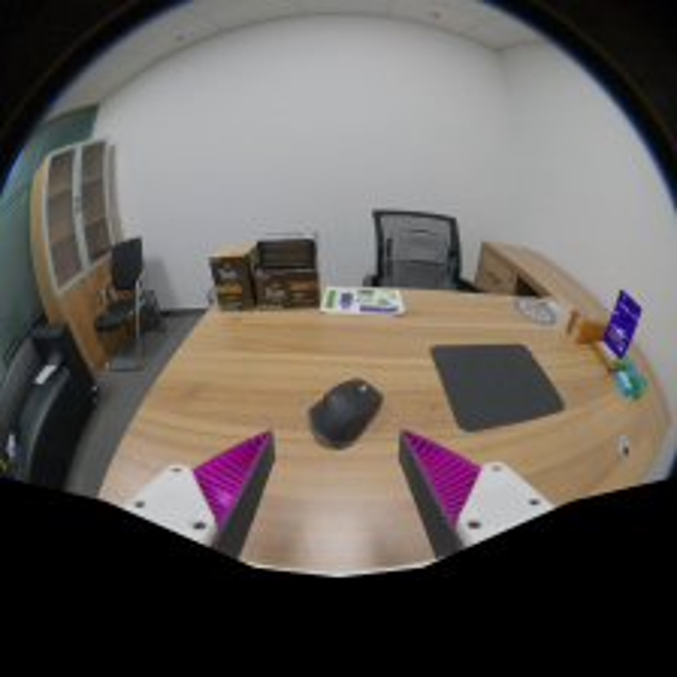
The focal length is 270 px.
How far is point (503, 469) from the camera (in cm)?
9.1
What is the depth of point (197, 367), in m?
0.45
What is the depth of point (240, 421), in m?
0.36
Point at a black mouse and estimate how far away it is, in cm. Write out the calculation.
Position in the image: (346, 409)
Edge pixels: (326, 392), (360, 427)
Size in the image = sqrt((360 - 326)^2 + (427 - 392)^2) = 49 px
Actual size: about 6.4 cm
Distance = focal length * actual size / size in the image = 270 * 6.4 / 49 = 35.3 cm
